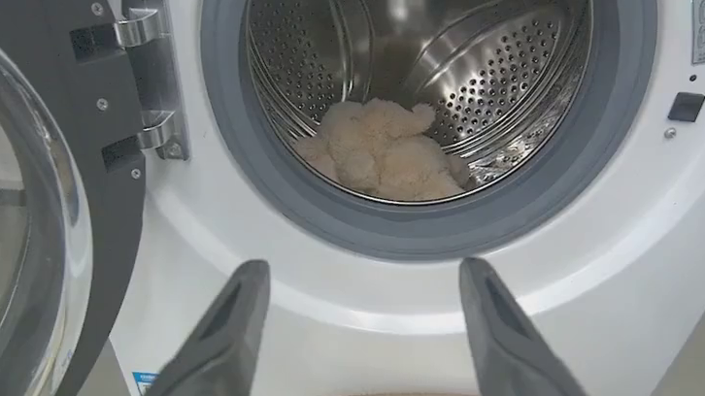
> Find the distance between the perforated steel drum at [501, 73] and the camera. Reply in plain English.
73.5 cm or so.
> Determine whether point [249, 129] is positioned at a distance of less than 27 cm from the camera. (yes/no)
no
> Point [396, 13] vs point [153, 139]: how much deeper into the scene is the first? Reply in plain English.
Just about 34.0 cm.
> Need the closer of point [352, 366] and point [415, 92] to the camera. Reply in plain English.
Point [352, 366] is closer.
> Would point [694, 25] be more than 52 cm from the camera in this shot? (yes/no)
no
> From where this photo was taken, how far away is point [552, 16]? Reply in plain English.
Somewhere near 69.9 cm.
